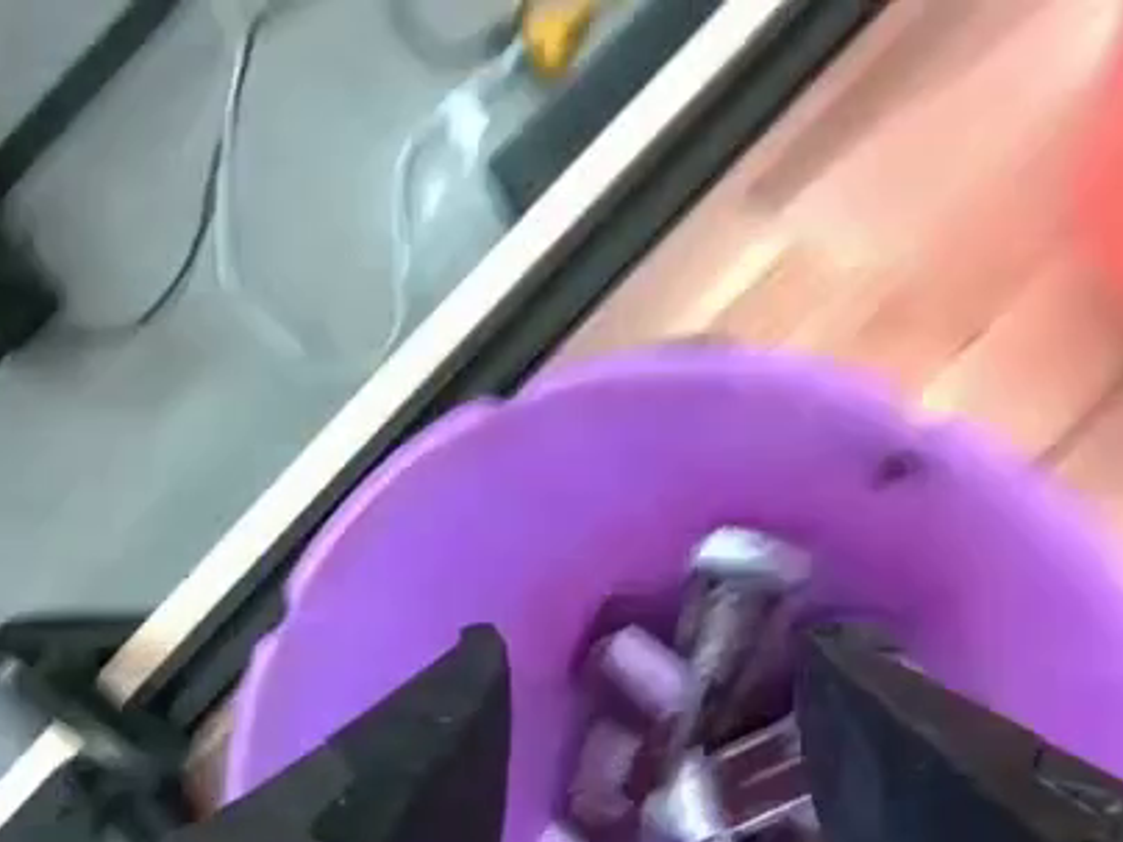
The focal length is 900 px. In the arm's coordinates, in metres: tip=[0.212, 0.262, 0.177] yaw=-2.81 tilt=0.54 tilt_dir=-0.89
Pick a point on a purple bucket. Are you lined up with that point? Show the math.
Purple bucket: at (540, 512)
Where the gripper would land: (721, 654)
Offset right in the image ~ -0.038 m
Offset up in the image ~ 0.034 m
Image right, in the arm's axes = (cos(yaw), sin(yaw)) = (cos(-2.81), sin(-2.81)) = (-0.946, -0.326)
Image up, in the arm's axes = (-sin(yaw), cos(yaw)) = (0.326, -0.946)
Move = offset right * image right + offset up * image up = -0.038 * (-0.946, -0.326) + 0.034 * (0.326, -0.946) = (0.047, -0.020) m
Goal = tip + move = (0.212, 0.262) + (0.047, -0.020) = (0.259, 0.242) m
Length of the move = sqrt(0.047**2 + (-0.020)**2) = 0.051 m
Lined up (within 0.02 m)? 0.051 >= 0.02, so no
